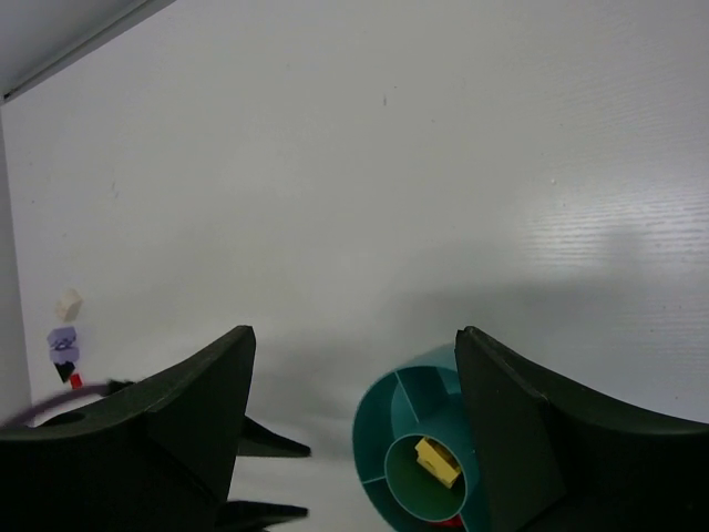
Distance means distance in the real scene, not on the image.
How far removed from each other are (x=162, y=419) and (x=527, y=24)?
40.4 cm

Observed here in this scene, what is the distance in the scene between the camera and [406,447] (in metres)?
0.33

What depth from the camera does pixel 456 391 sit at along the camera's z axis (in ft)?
1.26

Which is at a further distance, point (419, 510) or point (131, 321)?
point (131, 321)

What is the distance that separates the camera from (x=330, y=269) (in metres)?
0.47

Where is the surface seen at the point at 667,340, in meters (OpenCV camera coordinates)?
(0.229, 0.052, 0.324)

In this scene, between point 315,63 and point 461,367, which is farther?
point 315,63

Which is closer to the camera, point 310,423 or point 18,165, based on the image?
point 310,423

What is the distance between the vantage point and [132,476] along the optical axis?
2.73 inches

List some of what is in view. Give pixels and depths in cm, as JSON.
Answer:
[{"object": "lavender lego", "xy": [63, 341], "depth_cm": 73.5}, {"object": "tiny red lego", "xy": [74, 380], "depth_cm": 75.8}, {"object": "round teal bowl", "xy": [377, 427], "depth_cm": 39.3}, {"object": "yellow lego", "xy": [438, 461], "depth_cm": 29.1}, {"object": "cream lego", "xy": [69, 303], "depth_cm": 74.2}, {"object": "white bench", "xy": [388, 166], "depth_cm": 43.2}]

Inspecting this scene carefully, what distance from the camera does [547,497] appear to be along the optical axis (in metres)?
0.08

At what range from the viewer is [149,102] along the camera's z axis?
0.61 meters

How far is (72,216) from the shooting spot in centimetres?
73.1

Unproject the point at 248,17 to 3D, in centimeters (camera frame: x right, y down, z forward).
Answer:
(-13.5, -30.2, 51.2)

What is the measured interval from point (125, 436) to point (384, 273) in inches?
14.87

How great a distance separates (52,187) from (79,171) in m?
0.09

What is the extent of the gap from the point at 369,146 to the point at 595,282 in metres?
0.24

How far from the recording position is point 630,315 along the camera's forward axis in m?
0.34
